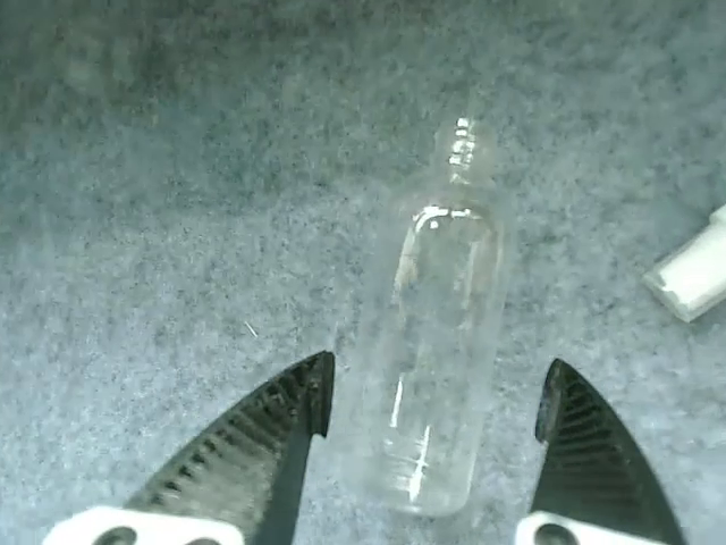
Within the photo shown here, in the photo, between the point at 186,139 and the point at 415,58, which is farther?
the point at 186,139

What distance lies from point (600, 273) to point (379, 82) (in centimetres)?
10.3

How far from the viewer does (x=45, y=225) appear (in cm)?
23.8

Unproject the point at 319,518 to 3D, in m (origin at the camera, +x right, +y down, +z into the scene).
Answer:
(-0.020, 0.087, 0.182)

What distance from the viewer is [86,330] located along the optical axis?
8.83 inches

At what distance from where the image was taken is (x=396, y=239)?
0.599ft

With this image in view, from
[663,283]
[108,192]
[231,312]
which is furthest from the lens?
[108,192]

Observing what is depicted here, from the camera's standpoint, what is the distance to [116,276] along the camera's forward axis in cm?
22.2

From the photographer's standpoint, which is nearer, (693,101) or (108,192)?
(693,101)

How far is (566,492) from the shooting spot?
8.3 cm

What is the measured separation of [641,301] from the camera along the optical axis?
0.510ft

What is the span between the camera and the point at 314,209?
0.637 feet

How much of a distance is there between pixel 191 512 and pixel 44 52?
26.0 cm

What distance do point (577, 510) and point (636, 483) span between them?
0.01 m

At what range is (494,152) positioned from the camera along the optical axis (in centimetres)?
17.4

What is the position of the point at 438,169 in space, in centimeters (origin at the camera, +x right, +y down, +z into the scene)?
(2.2, -3.6, 18.0)
